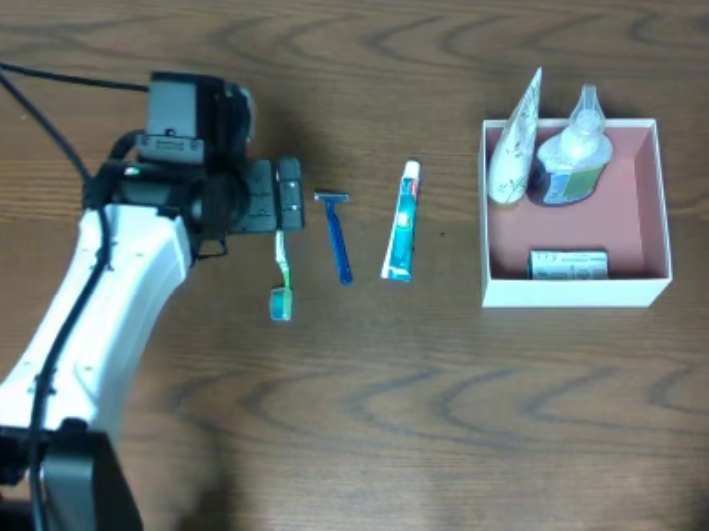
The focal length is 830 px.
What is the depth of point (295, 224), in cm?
77.1
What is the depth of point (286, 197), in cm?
77.0
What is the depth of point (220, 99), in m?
0.659
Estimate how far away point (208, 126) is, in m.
0.651
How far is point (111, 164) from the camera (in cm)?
59.4
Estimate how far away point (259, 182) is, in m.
0.751
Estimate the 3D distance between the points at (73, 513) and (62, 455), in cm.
3.2
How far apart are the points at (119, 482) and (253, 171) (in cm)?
36.3
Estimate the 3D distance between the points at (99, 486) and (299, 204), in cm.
39.0
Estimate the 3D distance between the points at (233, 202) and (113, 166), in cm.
13.6
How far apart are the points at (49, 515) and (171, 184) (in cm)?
24.2
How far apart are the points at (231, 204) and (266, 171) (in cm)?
5.7
